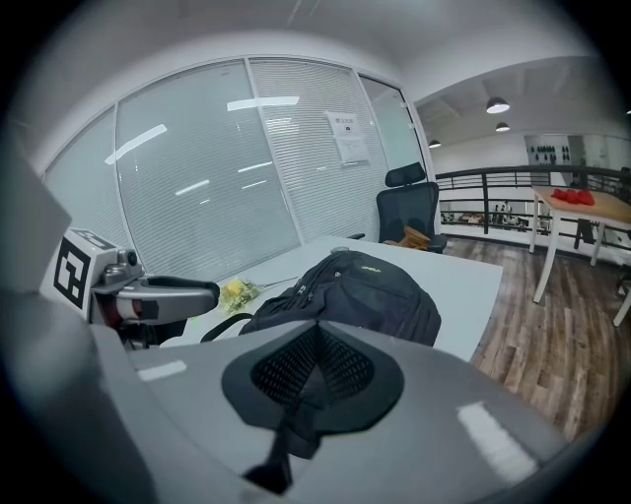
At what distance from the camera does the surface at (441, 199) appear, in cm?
Roughly 228 centimeters.

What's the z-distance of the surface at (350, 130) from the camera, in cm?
I'd estimate 109 centimeters.

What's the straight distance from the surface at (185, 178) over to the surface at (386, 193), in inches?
About 59 inches.

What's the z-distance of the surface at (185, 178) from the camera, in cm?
Approximately 69 centimeters.

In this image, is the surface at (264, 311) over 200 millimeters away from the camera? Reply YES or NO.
YES.

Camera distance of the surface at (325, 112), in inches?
39 inches or so.

